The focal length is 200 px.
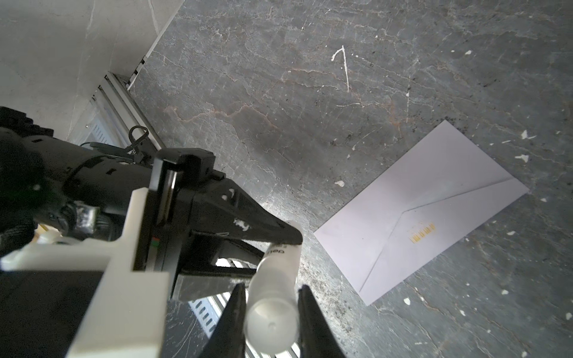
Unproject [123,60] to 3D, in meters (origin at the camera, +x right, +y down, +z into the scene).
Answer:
(-0.372, -0.275, 0.496)

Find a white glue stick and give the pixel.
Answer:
[275,279]

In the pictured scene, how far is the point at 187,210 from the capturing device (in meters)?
0.116

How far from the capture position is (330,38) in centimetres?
31.2

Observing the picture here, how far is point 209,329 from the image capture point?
0.340 m

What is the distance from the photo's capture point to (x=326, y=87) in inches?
12.12

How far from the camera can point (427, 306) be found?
24.5 centimetres

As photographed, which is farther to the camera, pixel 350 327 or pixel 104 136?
pixel 104 136

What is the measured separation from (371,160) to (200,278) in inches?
9.87

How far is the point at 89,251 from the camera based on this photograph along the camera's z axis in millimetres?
72

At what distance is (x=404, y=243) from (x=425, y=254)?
0.025 meters

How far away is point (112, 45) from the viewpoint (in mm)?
464

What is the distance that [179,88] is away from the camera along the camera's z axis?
41.1 centimetres

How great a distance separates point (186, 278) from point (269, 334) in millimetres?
70

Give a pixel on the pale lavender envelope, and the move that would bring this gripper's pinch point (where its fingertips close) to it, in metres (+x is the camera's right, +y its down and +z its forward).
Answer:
(418, 210), offset (0.185, -0.013, 0.159)

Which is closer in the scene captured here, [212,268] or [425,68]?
[212,268]

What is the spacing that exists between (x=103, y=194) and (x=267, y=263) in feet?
0.365

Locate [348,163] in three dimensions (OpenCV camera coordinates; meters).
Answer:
(0.107, -0.021, 0.288)

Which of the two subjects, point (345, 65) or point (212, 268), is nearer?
point (212, 268)
